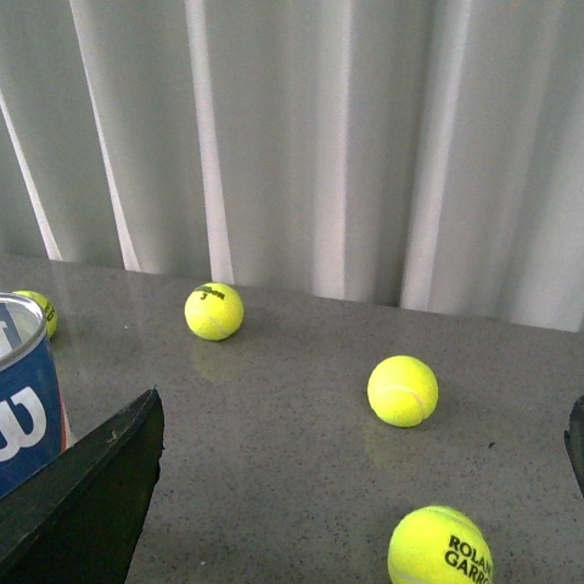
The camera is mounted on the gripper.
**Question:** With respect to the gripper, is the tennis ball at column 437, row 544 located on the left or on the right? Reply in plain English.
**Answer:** From the hand's current position, the tennis ball at column 437, row 544 is to the right.

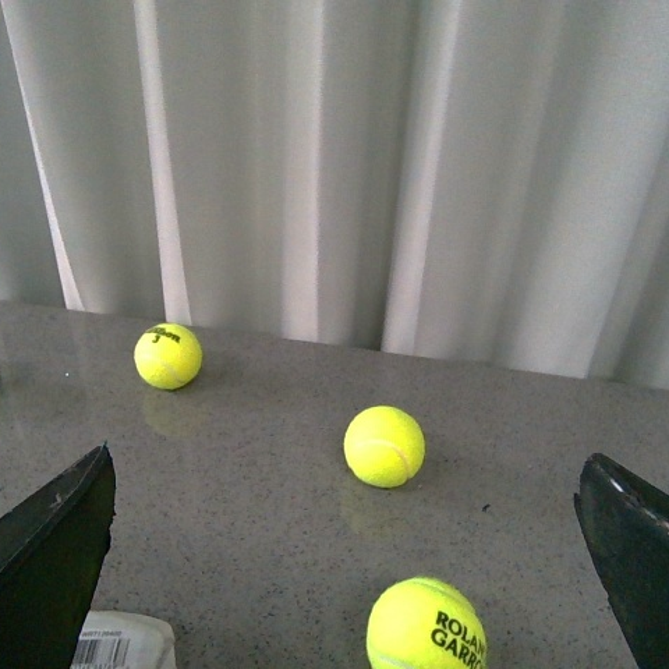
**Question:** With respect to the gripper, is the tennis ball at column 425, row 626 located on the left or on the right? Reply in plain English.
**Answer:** From the hand's current position, the tennis ball at column 425, row 626 is to the right.

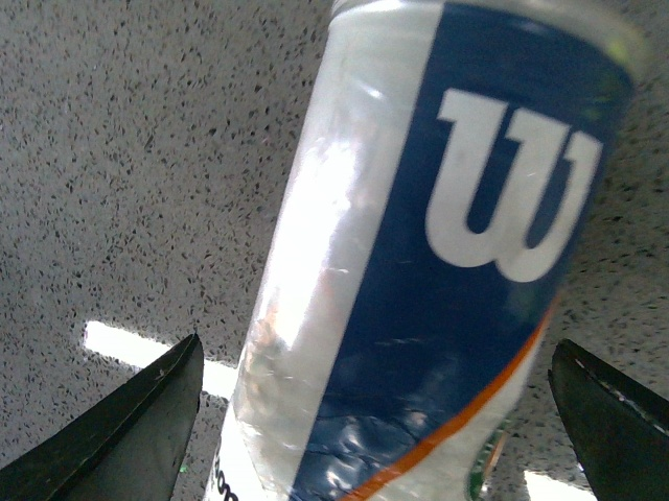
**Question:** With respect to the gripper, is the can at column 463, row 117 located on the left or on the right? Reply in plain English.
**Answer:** From the hand's current position, the can at column 463, row 117 is to the right.

